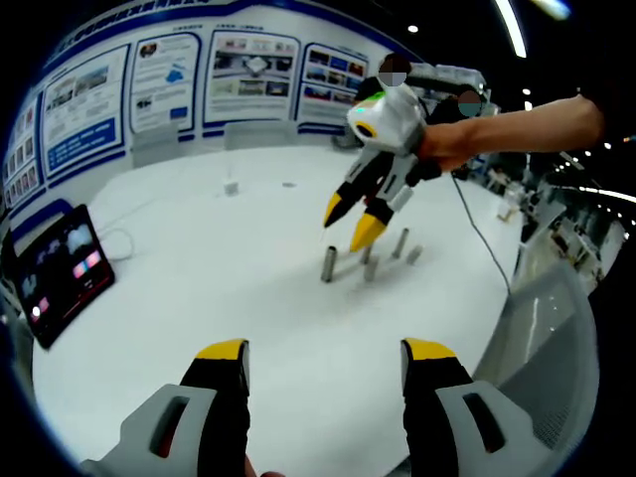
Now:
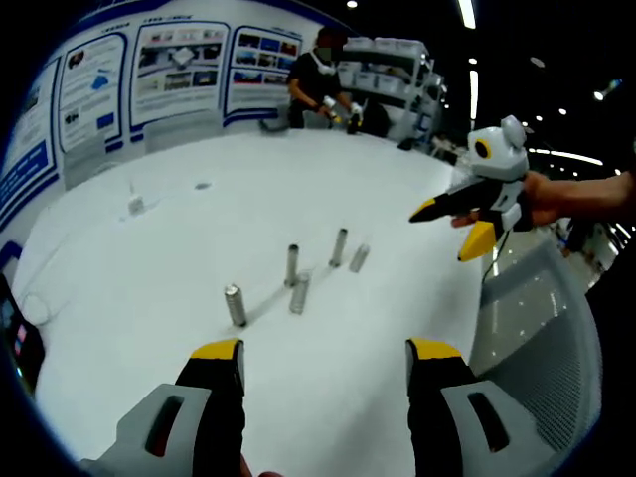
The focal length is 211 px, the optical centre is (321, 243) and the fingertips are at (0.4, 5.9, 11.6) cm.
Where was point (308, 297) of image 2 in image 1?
[374, 276]
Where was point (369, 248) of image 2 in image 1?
[422, 249]
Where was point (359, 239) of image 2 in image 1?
[416, 240]
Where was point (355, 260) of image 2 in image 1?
[410, 257]
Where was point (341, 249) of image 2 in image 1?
[402, 245]
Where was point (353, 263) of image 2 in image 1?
[408, 259]
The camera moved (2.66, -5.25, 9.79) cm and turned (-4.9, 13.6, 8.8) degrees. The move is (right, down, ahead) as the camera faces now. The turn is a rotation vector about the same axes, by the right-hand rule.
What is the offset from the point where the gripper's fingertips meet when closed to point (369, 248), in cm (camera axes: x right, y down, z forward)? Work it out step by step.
Same point in image 1: (422, 249)
Lens distortion: small
Corrected for the turn = (422, 249) rotated by (4.9, -13.6, -8.8) degrees = (365, 220)
Shift in y = 220 - 248 = -28 px
Pixels from centre = 220 - 243 = -23 px
Depth = (focal length * move down - pixels from centre * move ahead) / shift = (211 * (-5.25) - (-23) * 9.79) / (-28) = (-1107.75 - (-225.17)) / (-28) = -882.58 / (-28) = 31.5 cm
Right of the camera = (x - centre x) * depth / focal length = (369 - 321) * 31.5 / 211 = 7.2 cm
Down from the camera = (y - centre y) * depth / focal length = (248 - 243) * 31.5 / 211 = 0.7 cm
Offset = (right, down, depth) - fingertips = (7.2, 0.7, 31.5) - (0.4, 5.9, 11.6) = (6.8, -5.2, 19.9) cm
Between the fingers? no
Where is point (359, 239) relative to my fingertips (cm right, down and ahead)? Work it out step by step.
Same point in image 1: (416, 240)
Lens distortion: too large to triangulate
Estimated depth: about 35.2 cm
Right of the camera = (x - centre x) * depth / focal length = (359 - 321) * 35.2 / 211 = 6.3 cm
Down from the camera = (y - centre y) * depth / focal length = (239 - 243) * 35.2 / 211 = -0.7 cm
Offset = (right, down, depth) - fingertips = (6.3, -0.7, 35.2) - (0.4, 5.9, 11.6) = (5.9, -6.6, 23.6) cm
Between the fingers? no
